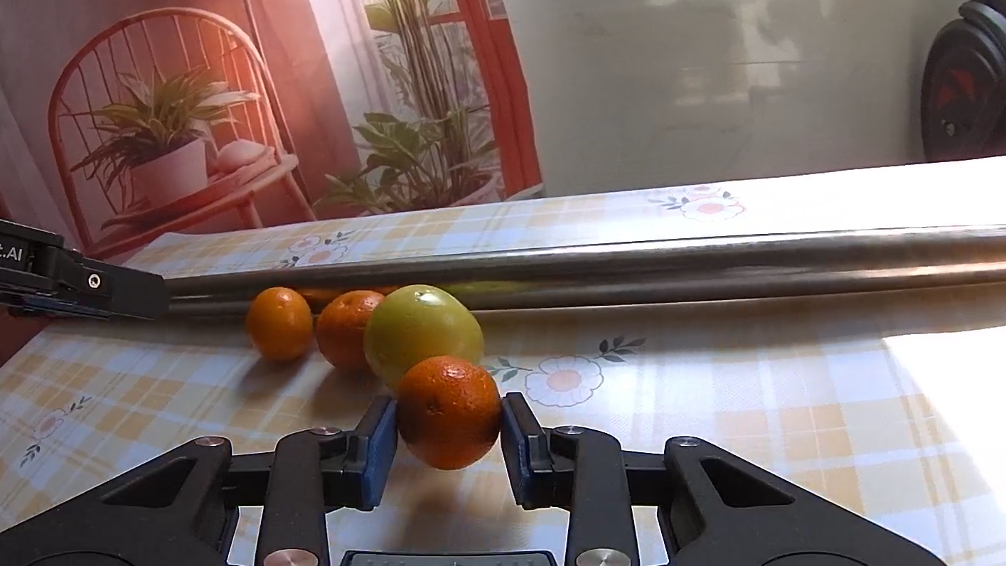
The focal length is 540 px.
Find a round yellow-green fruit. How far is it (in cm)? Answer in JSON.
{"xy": [419, 323], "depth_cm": 20.1}
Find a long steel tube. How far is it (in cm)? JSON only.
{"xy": [873, 258], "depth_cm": 17.8}
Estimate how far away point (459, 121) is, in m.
1.025
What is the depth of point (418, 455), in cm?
14.0
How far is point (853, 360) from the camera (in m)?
0.162
